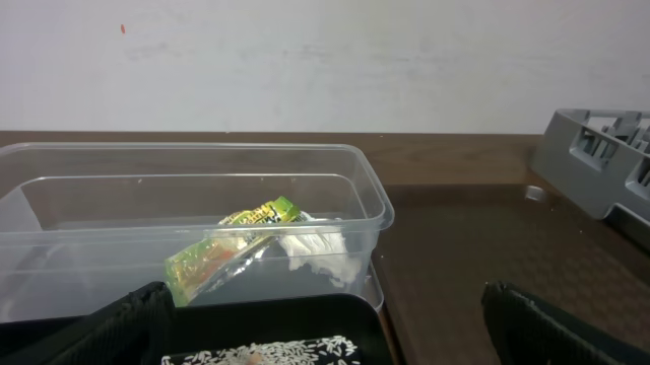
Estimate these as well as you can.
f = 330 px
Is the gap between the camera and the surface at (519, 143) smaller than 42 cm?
nope
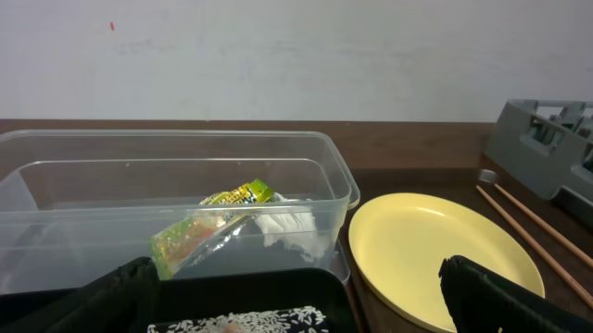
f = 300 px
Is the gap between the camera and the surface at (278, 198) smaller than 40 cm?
yep
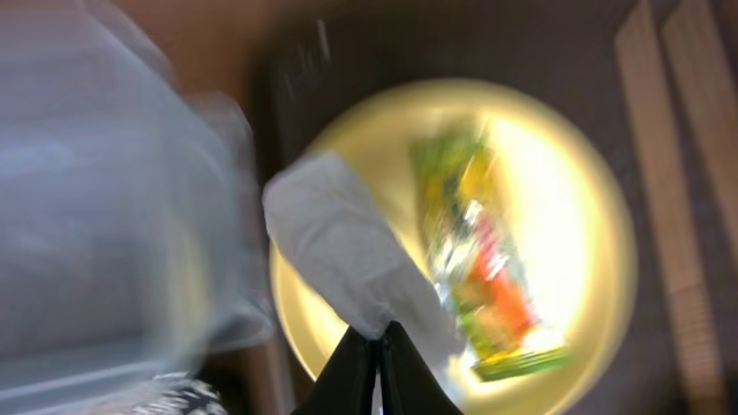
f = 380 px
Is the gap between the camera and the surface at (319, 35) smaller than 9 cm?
nope
